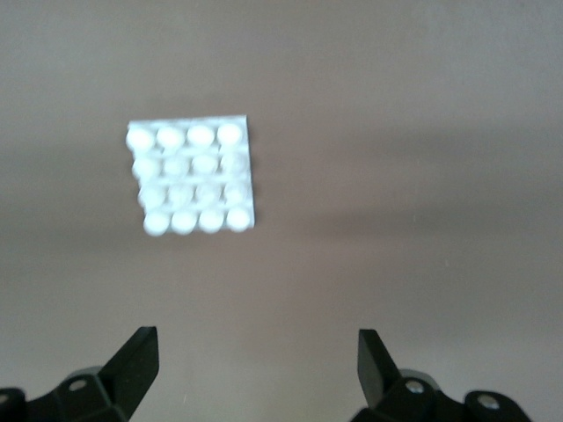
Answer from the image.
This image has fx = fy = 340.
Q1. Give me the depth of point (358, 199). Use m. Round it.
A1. Looks like 0.40 metres.

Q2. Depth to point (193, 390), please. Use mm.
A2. It's roughly 504 millimetres from the lens.

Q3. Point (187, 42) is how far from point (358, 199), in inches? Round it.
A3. Close to 10 inches.

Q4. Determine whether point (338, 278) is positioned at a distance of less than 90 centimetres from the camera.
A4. yes

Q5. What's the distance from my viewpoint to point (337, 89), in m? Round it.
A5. It's about 0.36 metres away.

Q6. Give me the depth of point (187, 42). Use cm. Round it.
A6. It's 34 centimetres away.

